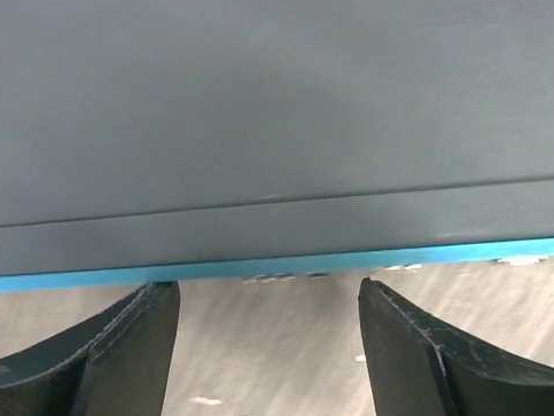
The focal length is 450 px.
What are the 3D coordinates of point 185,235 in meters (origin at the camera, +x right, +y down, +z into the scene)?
(-0.027, 0.008, 0.131)

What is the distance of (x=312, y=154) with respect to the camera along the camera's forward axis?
12.5cm

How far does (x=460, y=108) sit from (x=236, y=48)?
62 millimetres

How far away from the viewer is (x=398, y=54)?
0.396 feet

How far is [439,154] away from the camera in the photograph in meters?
0.121

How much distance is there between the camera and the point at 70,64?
0.432ft

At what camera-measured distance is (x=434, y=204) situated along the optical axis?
0.122 m

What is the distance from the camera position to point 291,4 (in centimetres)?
12.3

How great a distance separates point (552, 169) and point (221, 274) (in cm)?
9.5

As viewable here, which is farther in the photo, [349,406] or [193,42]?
[349,406]

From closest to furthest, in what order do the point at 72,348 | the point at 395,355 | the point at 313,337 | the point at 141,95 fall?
the point at 72,348 → the point at 395,355 → the point at 141,95 → the point at 313,337

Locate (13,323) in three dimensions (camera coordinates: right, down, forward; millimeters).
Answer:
(-112, 49, 188)

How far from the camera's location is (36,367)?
2.93 inches

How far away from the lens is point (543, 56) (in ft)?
0.380

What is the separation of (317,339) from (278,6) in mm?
118

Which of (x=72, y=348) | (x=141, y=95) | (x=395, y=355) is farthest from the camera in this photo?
(x=141, y=95)

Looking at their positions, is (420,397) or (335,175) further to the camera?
(335,175)

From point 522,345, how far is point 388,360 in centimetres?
8.4

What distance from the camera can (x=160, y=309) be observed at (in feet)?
0.406

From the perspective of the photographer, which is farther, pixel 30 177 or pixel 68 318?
pixel 68 318

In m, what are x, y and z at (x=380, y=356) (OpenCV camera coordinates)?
(0.028, 0.041, 0.121)

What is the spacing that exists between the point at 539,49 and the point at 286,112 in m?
0.067

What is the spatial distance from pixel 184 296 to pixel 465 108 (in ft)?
0.399
